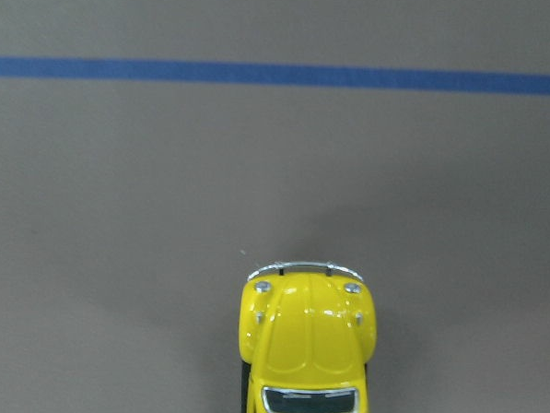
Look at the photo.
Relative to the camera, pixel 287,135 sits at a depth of 21.1 centimetres.
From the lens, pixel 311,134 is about 21.1 centimetres away.
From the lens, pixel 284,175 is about 20.8 centimetres away.
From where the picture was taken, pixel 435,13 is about 22.1 centimetres away.
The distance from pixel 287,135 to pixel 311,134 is 1.2 centimetres.
